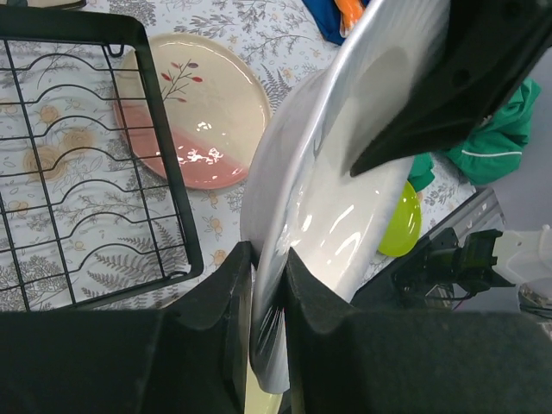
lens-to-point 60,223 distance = 35 cm.
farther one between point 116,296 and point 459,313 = Point 116,296.
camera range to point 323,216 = 22 cm.
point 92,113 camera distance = 38 cm.
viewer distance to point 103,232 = 37 cm.
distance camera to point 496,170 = 66 cm.
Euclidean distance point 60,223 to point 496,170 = 74 cm.
